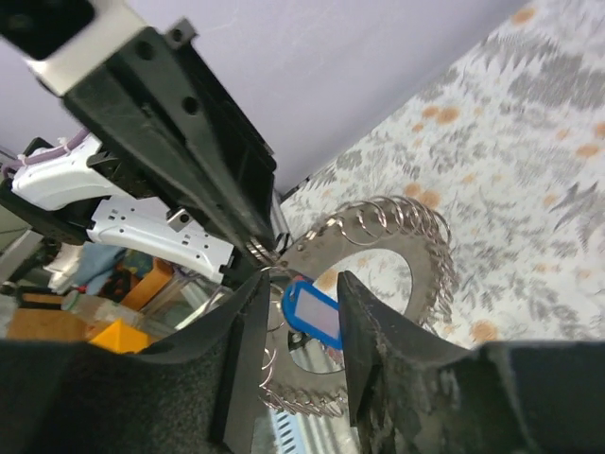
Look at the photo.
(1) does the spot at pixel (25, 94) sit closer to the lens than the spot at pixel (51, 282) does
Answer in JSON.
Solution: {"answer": true}
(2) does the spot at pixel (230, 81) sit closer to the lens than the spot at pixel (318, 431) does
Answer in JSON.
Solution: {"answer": false}
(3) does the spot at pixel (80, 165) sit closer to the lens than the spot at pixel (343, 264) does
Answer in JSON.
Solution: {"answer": true}
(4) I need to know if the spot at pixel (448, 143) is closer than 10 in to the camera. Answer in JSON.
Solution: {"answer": false}
